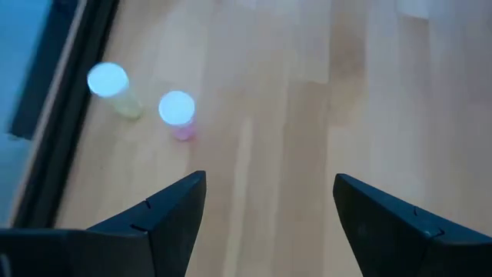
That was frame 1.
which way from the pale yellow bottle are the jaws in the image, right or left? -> Right.
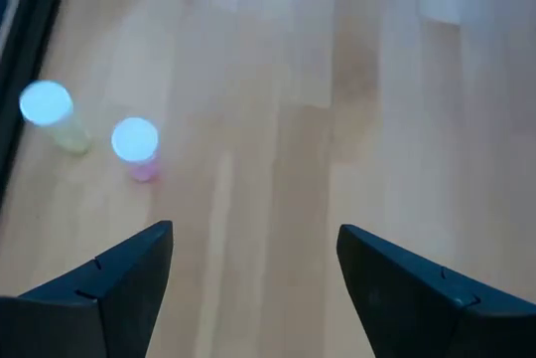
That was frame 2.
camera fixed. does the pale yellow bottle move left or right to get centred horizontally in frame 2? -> Right.
